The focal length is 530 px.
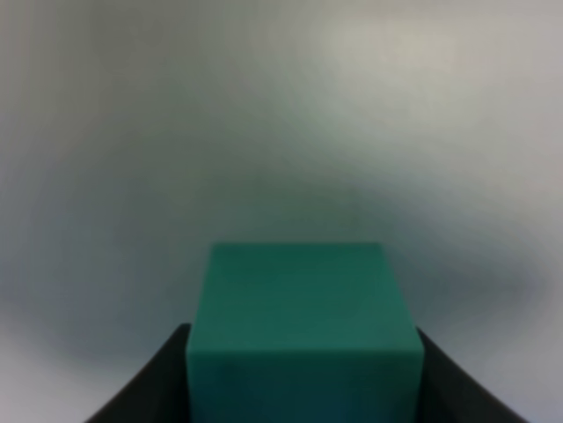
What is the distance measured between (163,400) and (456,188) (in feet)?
0.301

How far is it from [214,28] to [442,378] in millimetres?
92

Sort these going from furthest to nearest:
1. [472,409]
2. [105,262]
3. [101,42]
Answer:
[105,262] > [101,42] > [472,409]

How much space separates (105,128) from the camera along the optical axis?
0.135m

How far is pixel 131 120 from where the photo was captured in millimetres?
135

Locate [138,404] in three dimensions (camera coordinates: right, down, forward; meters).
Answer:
(-0.026, 0.034, 0.096)

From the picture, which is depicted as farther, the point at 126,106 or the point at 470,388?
the point at 126,106

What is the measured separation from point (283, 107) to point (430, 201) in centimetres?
4.8

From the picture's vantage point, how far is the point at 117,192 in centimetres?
14.3

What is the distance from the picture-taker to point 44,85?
0.131 m

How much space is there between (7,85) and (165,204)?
0.155ft

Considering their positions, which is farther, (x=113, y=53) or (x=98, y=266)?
(x=98, y=266)

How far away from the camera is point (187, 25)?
0.412 ft

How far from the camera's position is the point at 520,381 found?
17.4 cm

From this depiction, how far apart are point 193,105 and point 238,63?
1.5 centimetres

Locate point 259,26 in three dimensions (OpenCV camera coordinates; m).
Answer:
(-0.006, -0.044, 0.126)

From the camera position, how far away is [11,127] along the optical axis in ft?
0.443

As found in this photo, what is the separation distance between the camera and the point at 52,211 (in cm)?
14.5

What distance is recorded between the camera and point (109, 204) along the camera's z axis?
5.68 inches

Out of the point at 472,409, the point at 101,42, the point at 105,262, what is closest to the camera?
the point at 472,409

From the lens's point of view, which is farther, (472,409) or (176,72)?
(176,72)

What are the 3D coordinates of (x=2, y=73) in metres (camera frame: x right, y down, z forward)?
(-0.068, -0.034, 0.130)
